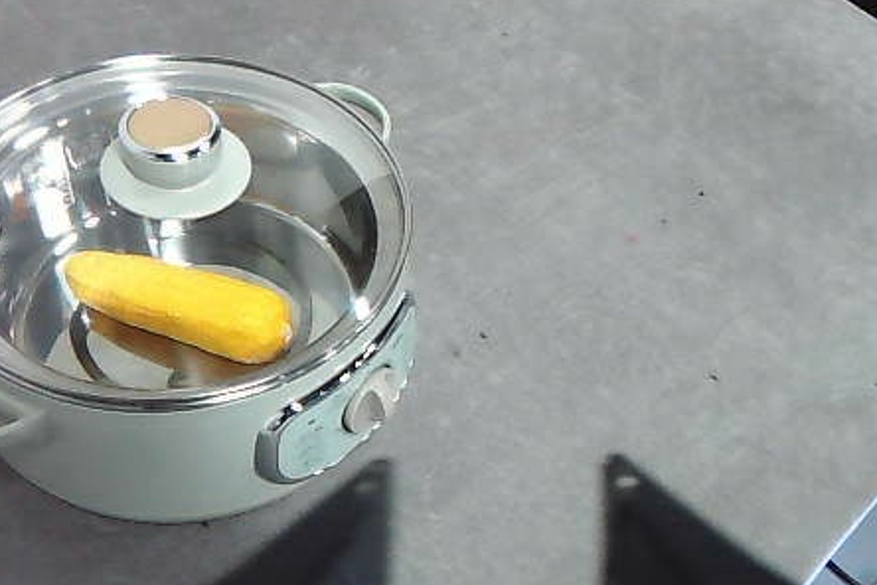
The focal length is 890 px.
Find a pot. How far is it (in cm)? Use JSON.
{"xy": [149, 423], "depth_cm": 40.3}
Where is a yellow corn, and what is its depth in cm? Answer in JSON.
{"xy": [176, 309], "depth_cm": 49.3}
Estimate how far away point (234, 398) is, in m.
0.409
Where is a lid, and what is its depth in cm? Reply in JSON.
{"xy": [164, 157], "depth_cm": 41.2}
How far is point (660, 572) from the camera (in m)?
0.098
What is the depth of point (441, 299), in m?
0.633
